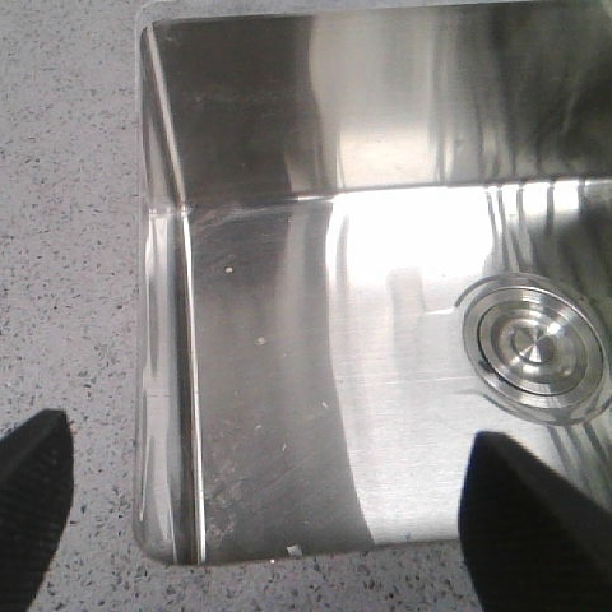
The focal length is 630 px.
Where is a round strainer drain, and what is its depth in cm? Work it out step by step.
Position in the image: (532, 344)
Edge pixels: (506, 279), (568, 422)
Apparent size = √((568 - 506)² + (422 - 279)²) = 156 px
Physical size ≈ 12.5 cm
Distance = focal length · physical size / apparent size = 630 · 12.5 / 156 = 50.5 cm
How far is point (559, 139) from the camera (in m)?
0.548
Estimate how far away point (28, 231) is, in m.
0.314
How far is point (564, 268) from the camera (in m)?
0.545
